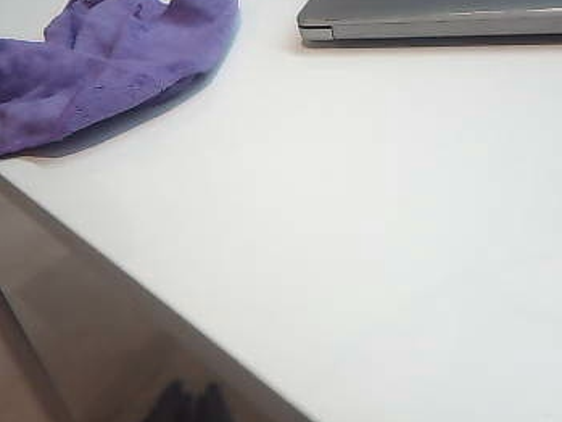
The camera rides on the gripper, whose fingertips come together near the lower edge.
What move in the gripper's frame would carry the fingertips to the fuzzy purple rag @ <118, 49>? left 104 millimeters, down 142 millimeters, forward 408 millimeters
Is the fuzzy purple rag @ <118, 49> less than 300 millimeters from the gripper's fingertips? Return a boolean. false
